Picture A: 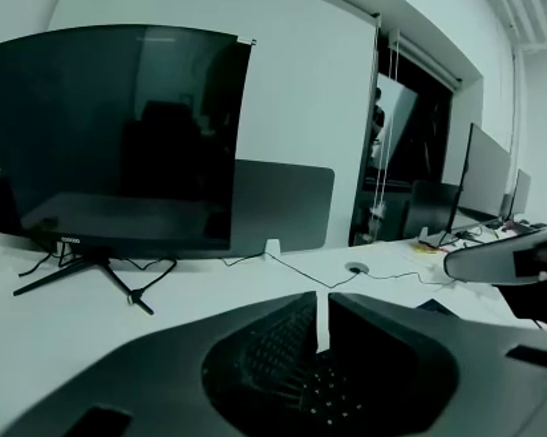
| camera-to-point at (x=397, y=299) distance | 37.6 cm |
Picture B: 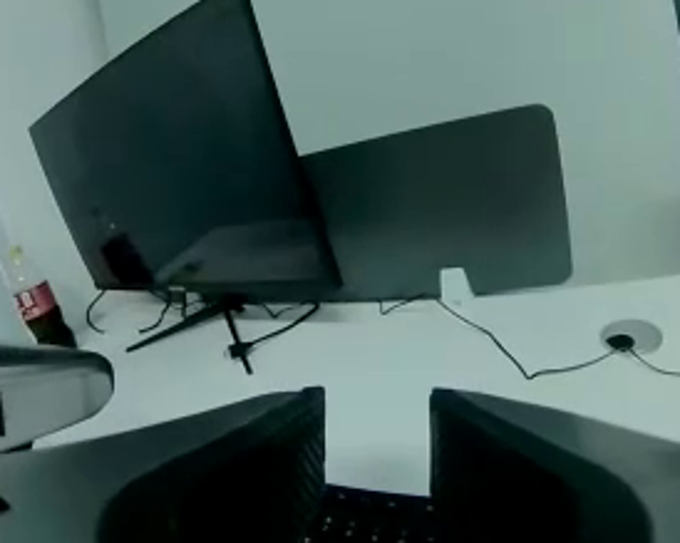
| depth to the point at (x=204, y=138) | 42.7 cm |
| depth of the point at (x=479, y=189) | 43.5 cm |
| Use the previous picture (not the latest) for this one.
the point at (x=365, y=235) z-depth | 101.9 cm |
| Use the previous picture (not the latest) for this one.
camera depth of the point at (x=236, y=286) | 43.5 cm |
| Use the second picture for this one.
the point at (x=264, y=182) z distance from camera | 42.2 cm |
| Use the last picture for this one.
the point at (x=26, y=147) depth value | 76.8 cm |
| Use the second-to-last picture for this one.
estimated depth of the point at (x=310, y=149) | 68.7 cm |
